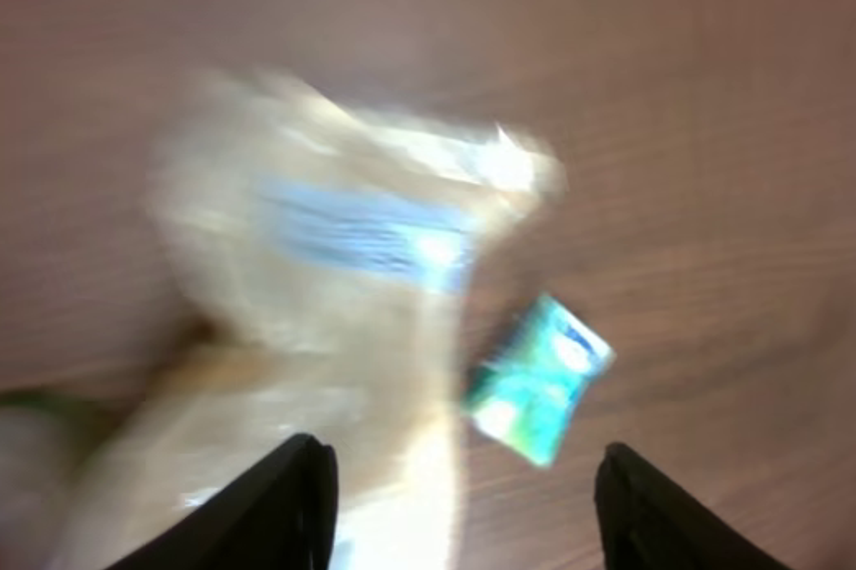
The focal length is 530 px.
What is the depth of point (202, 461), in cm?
26.2
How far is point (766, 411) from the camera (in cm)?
36.0
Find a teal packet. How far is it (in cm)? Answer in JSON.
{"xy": [534, 377], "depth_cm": 27.9}
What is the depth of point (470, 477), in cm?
30.3
